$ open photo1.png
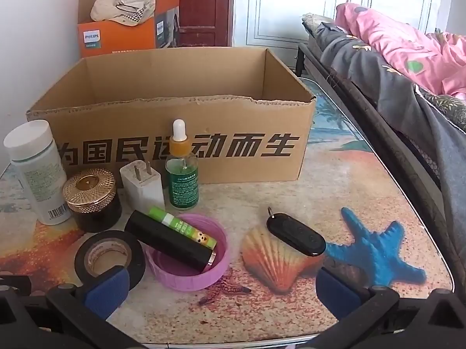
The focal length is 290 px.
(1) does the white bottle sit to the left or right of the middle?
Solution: Left
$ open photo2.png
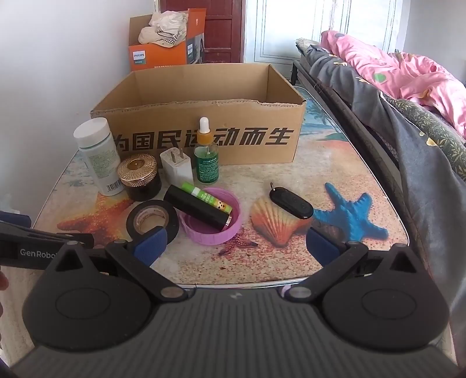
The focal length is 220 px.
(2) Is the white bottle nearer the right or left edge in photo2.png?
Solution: Left
